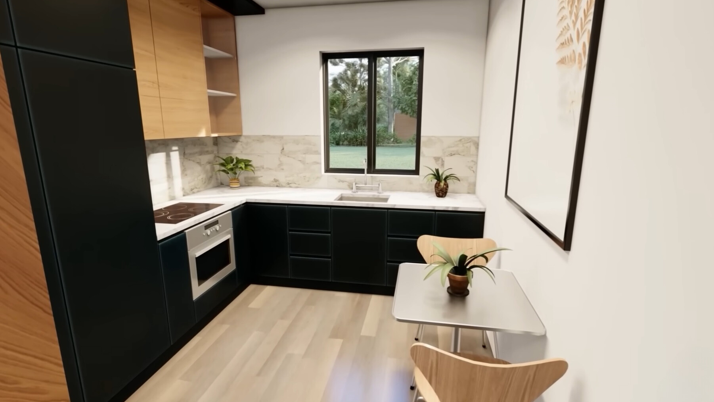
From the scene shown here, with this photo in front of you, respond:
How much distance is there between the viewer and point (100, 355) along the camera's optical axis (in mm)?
1814

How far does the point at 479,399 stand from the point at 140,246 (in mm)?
1920

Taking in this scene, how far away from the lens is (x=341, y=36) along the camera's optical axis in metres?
3.44

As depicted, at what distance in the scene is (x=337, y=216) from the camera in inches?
126

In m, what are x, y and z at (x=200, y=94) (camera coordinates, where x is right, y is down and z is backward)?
(-1.33, -0.91, -3.03)

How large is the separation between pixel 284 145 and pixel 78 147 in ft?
7.14

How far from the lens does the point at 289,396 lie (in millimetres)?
2092

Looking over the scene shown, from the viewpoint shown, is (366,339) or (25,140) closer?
(25,140)

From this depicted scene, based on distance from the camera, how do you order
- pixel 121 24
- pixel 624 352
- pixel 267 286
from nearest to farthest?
1. pixel 624 352
2. pixel 121 24
3. pixel 267 286

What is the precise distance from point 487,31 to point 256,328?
3.18 meters

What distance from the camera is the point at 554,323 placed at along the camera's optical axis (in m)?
1.38

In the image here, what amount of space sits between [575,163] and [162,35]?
2.75 meters

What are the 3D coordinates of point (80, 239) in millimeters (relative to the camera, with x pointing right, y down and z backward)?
(-1307, 184, -1676)

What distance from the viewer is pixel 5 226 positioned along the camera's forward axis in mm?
434

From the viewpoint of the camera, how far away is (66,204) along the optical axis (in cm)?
160

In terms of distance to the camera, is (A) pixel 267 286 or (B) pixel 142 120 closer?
(B) pixel 142 120

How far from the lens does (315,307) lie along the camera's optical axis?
310 cm

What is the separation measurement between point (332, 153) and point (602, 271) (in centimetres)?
307

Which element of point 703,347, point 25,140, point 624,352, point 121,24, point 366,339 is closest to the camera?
point 703,347

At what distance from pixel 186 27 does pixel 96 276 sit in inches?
80.6

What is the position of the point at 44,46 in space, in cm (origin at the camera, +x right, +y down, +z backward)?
(-133, -65, -150)

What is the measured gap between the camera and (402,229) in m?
3.11
